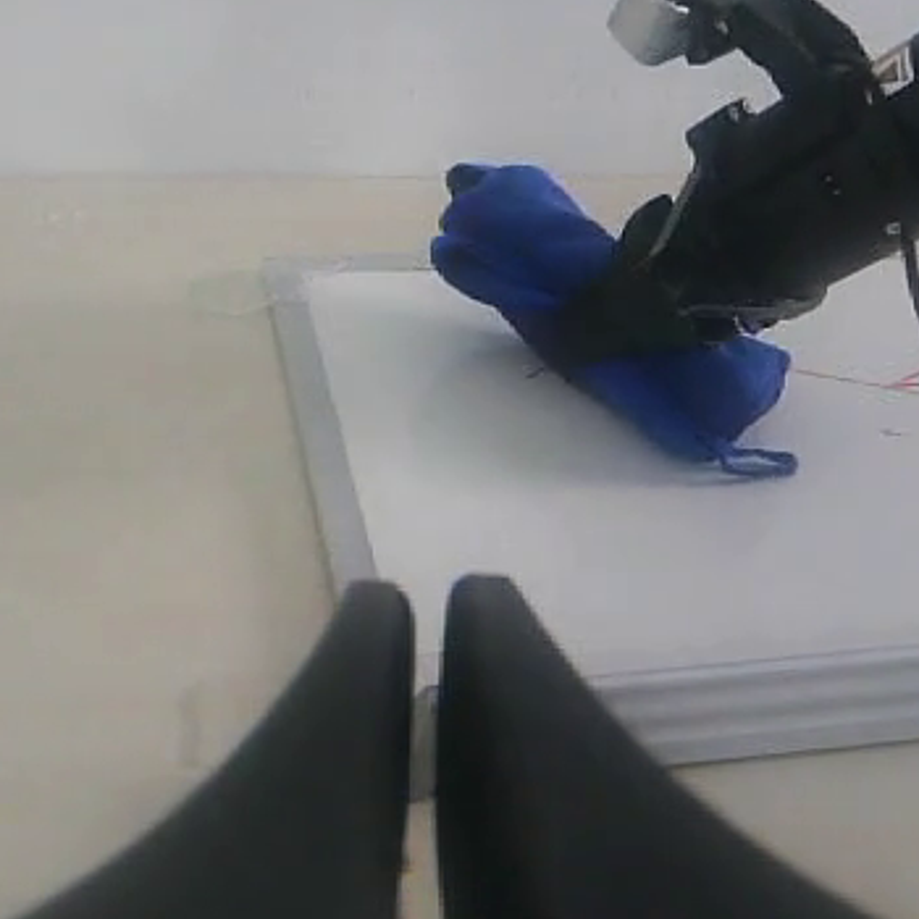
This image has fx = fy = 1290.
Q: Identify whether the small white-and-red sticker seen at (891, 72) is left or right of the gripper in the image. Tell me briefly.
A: Right.
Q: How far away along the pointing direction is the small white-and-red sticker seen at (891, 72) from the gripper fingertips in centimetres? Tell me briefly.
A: The small white-and-red sticker seen at (891, 72) is 29.6cm ahead.
